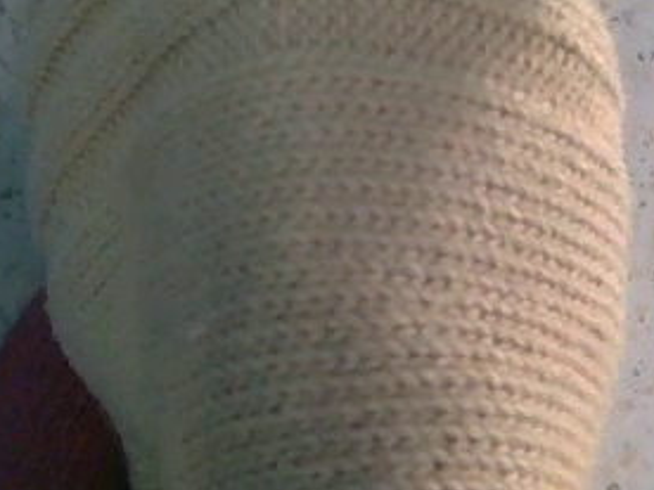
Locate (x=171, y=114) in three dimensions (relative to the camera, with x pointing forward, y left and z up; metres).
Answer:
(0.065, 0.011, 0.009)

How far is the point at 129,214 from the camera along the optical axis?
0.069m

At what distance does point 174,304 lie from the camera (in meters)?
0.063

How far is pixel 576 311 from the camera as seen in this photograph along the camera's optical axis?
0.211ft

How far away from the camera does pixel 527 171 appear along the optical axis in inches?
2.50

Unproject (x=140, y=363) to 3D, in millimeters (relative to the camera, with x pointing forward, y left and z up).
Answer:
(68, 13, -9)

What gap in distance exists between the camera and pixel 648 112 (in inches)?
5.61

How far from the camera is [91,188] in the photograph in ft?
0.239

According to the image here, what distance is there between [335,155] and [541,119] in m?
0.016

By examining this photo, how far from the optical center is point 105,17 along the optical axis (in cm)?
7.2

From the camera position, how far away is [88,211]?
0.073 metres

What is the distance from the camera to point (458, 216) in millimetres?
60

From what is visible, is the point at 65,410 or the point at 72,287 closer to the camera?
the point at 72,287

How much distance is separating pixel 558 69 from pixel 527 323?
1.9cm

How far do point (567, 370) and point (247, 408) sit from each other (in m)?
0.022

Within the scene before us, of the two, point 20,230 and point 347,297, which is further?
point 20,230

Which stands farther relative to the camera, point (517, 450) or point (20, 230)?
point (20, 230)

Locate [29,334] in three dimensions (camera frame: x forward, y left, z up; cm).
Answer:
(10.6, 3.4, -1.0)
